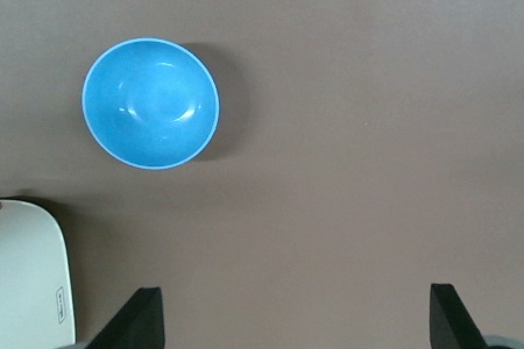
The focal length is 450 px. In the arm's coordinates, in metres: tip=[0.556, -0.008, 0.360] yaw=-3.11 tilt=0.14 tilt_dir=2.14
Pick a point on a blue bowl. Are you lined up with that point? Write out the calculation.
Blue bowl: pixel (151, 104)
Going straight down, the gripper lands at: (295, 111)
Gap right in the picture ~ -0.157 m
Gap up in the picture ~ 0.015 m
Picture right, in the arm's axes = (cos(yaw), sin(yaw)) = (cos(-3.11), sin(-3.11)) = (-1.000, -0.032)
Picture up, in the arm's axes = (-sin(yaw), cos(yaw)) = (0.032, -1.000)
Move = gap right * picture right + gap up * picture up = -0.157 * (-1.000, -0.032) + 0.015 * (0.032, -1.000) = (0.157, -0.010) m
Target = tip + move = (0.556, -0.008) + (0.157, -0.010) = (0.713, -0.018) m
Length of the move = sqrt(0.157**2 + (-0.010)**2) = 0.157 m
Lined up (within 0.02 m)? 0.157 >= 0.02, so no
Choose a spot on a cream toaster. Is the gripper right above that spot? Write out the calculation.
Cream toaster: pixel (12, 299)
Going straight down, the gripper lands at: (295, 111)
Gap right in the picture ~ -0.267 m
Gap up in the picture ~ -0.146 m
Picture right, in the arm's axes = (cos(yaw), sin(yaw)) = (cos(-3.11), sin(-3.11)) = (-1.000, -0.032)
Picture up, in the arm's axes = (-sin(yaw), cos(yaw)) = (0.032, -1.000)
Move = gap right * picture right + gap up * picture up = -0.267 * (-1.000, -0.032) + (-0.146) * (0.032, -1.000) = (0.262, 0.155) m
Target = tip + move = (0.556, -0.008) + (0.262, 0.155) = (0.818, 0.147) m
Length of the move = sqrt(0.262**2 + 0.155**2) = 0.304 m
Lined up (within 0.02 m)? 0.304 >= 0.02, so no
